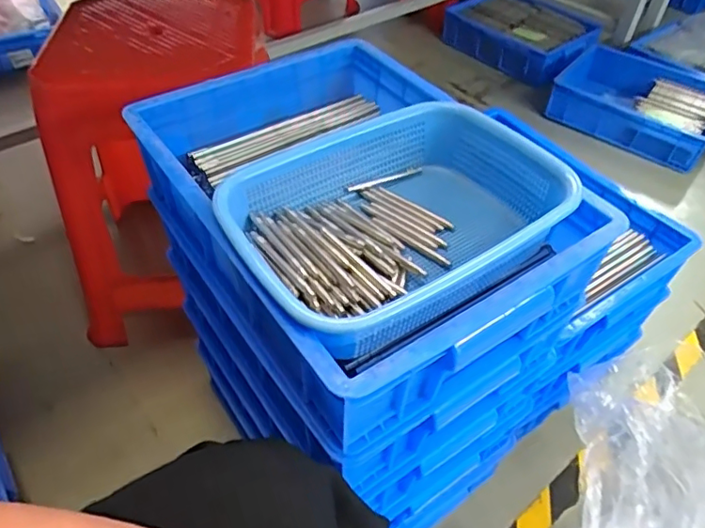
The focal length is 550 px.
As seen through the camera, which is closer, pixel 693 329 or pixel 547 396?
pixel 547 396

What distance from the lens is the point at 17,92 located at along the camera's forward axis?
140.5cm

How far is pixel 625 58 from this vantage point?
5.054 ft

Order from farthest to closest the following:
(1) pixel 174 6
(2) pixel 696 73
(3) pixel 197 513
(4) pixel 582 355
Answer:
(2) pixel 696 73
(1) pixel 174 6
(4) pixel 582 355
(3) pixel 197 513

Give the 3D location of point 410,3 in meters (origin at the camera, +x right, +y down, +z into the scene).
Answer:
(0.179, -0.808, 1.707)

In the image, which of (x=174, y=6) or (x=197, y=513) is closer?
(x=197, y=513)

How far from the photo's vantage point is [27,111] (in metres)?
1.367

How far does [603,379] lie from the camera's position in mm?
870

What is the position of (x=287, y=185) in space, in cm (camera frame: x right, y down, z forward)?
(-6.3, -7.6, 53.1)

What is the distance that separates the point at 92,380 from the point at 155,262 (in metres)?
0.321

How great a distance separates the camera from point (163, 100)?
0.577 m

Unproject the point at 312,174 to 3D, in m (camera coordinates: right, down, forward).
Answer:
(-0.039, -0.088, 0.538)

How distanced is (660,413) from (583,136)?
843mm

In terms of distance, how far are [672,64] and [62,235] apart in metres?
1.578

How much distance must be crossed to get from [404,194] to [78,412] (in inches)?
25.60

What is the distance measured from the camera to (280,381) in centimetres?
47.2

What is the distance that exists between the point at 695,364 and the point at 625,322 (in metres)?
0.322

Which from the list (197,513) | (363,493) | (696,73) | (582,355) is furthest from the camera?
(696,73)

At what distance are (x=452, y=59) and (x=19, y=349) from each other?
138.4 cm

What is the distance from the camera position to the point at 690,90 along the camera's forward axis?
1455mm

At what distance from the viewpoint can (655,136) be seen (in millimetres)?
1317

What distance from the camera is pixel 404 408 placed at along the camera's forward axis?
448mm

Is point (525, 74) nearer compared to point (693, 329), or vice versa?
point (693, 329)
